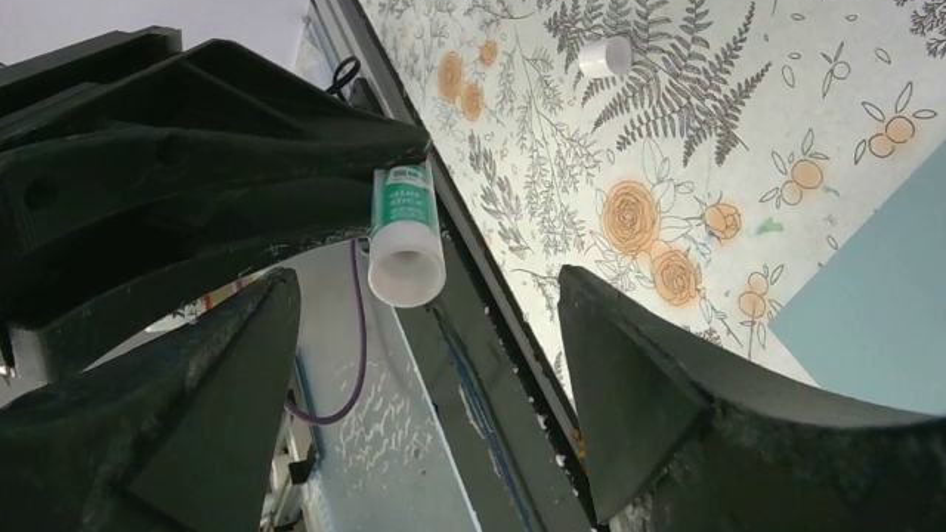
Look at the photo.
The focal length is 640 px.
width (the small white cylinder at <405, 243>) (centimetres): 1.7
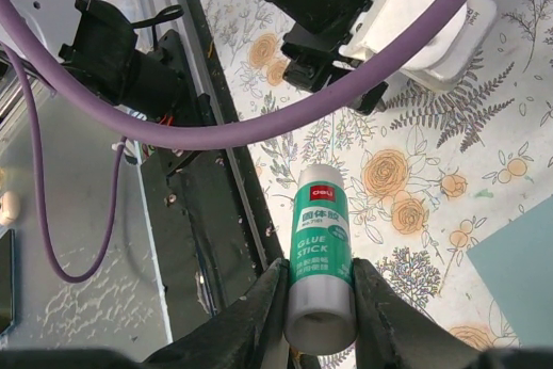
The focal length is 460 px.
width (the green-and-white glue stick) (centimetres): 1.8
